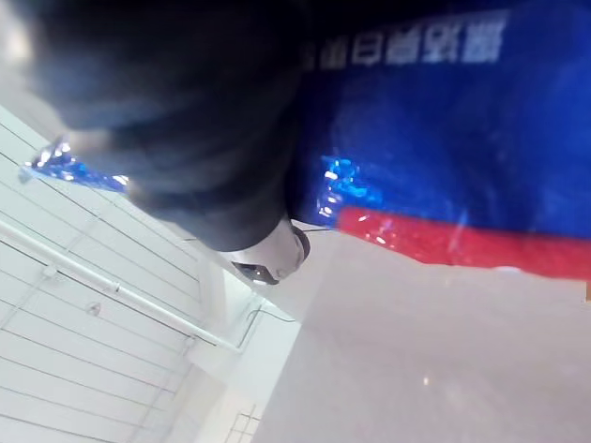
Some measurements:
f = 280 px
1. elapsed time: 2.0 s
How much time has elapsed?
2.0 seconds have elapsed.
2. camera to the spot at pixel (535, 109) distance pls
Roughly 5.5cm
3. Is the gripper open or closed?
It appears to be closed on a blue and red package, though the view is blurry.
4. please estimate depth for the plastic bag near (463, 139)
Roughly 6.3cm
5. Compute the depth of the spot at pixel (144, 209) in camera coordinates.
Roughly 7.8cm
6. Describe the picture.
A tilted, close-up view shows dark, blurry gripper parts against a shiny blue and red plastic package with pale printed characters, with a white wall or ceiling with lines and a pipe behind.
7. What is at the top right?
A blue and red plastic package
